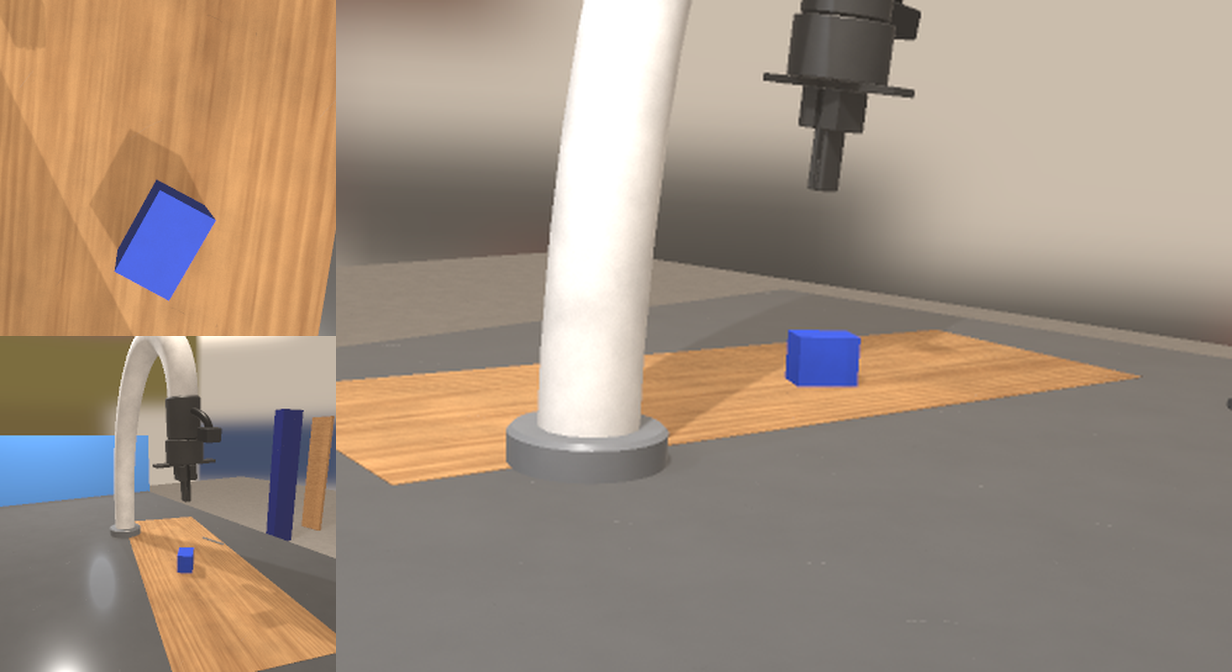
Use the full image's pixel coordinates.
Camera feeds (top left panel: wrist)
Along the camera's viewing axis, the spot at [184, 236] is 23.0 centimetres out.
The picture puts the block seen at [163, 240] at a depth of 23.0 centimetres.
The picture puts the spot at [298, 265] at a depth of 27.6 centimetres.
